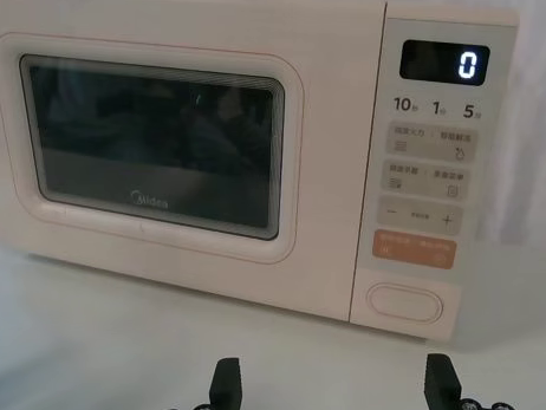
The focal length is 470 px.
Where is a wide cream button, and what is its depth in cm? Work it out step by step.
Pixel: (405, 301)
Endpoints: (366, 296), (442, 309)
Span in the image = sqrt((442 - 366)^2 + (309 - 296)^2) = 77 px
True span ≈ 5.7 cm
Distance from the camera = focal length * true span / span in the image = 470 * 5.7 / 77 = 34.8 cm
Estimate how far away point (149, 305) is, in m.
0.40
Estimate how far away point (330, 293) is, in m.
0.37
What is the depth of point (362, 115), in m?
0.31
